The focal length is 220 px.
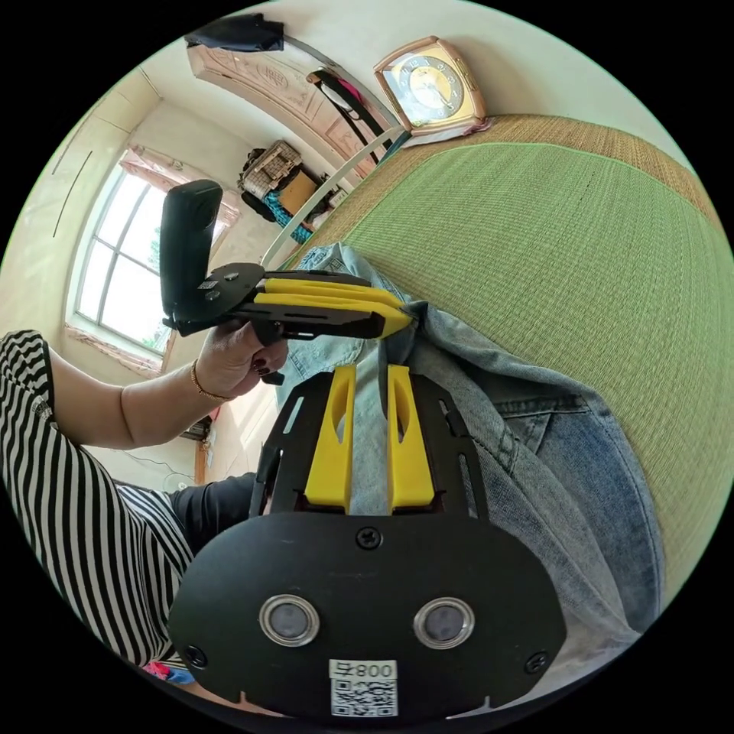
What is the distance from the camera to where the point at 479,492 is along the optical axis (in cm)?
6.0

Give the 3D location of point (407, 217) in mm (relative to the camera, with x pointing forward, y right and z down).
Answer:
(281, 53, -237)

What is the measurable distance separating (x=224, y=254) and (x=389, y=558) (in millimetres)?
2470

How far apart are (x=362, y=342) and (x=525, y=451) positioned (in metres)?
0.176

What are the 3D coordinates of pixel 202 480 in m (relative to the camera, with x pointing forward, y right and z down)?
(1.834, -1.969, 1.251)

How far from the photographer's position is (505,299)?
0.504ft

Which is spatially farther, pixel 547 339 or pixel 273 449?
pixel 547 339

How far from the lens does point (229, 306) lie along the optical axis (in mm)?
112

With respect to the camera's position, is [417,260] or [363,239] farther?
[363,239]

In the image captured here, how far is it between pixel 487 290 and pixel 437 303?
0.159 ft

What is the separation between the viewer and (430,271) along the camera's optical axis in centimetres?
21.6

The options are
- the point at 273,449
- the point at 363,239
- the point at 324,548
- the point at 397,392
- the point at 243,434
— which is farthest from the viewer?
the point at 243,434

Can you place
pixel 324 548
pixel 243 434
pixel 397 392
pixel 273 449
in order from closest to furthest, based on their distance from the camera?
pixel 324 548
pixel 273 449
pixel 397 392
pixel 243 434

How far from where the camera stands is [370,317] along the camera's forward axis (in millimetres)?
128

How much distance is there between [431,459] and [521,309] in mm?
145

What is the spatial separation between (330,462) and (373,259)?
0.295 meters

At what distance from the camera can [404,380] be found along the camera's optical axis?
0.346ft

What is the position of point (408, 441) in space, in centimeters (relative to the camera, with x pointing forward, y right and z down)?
(7.7, 1.3, 2.6)

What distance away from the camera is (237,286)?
0.125 m

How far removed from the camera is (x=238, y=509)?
0.737ft

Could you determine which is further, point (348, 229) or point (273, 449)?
point (348, 229)

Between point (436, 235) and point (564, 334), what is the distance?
0.190m

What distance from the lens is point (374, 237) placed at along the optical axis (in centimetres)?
31.7
